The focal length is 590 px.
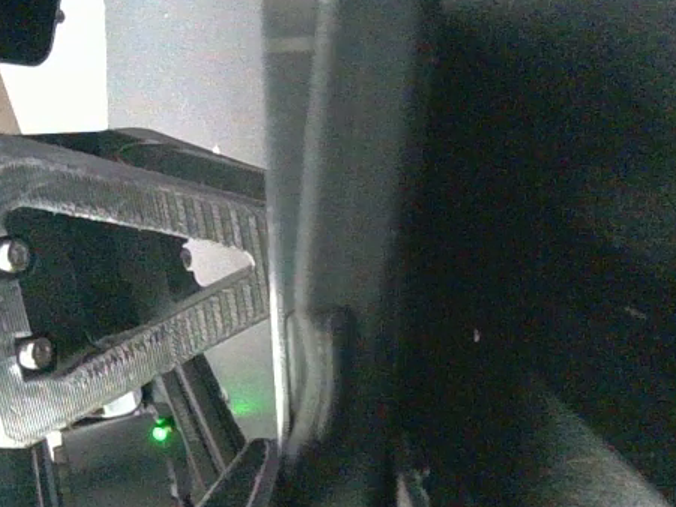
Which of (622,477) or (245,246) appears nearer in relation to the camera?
(622,477)

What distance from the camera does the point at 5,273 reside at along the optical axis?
0.120 metres

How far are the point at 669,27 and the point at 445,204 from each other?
5.3 centimetres

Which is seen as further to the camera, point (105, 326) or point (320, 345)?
point (105, 326)

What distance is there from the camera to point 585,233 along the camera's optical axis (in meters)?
0.096

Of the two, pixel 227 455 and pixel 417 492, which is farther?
pixel 227 455

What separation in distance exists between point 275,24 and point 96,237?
109 millimetres

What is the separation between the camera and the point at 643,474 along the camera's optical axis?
9.1cm

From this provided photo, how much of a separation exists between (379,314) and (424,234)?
6.3cm

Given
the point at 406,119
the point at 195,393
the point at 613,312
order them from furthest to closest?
the point at 195,393, the point at 613,312, the point at 406,119

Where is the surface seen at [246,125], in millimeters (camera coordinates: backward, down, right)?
(-214, -47, -34)

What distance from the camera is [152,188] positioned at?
0.386ft

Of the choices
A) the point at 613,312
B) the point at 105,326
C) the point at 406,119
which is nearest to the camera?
the point at 406,119

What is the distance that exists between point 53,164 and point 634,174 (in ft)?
0.341

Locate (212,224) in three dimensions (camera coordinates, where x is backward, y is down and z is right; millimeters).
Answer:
(-120, -6, -26)

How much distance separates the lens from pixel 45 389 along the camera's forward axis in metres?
0.121

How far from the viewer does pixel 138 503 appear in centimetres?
30.6

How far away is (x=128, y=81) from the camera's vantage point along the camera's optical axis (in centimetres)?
38.2

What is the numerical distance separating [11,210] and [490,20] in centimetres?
10.0

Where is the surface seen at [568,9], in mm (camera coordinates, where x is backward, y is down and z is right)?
(-94, -39, 36)

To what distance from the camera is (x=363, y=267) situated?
2.77 inches

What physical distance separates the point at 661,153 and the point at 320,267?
5.2 cm

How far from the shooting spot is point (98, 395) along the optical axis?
0.405ft
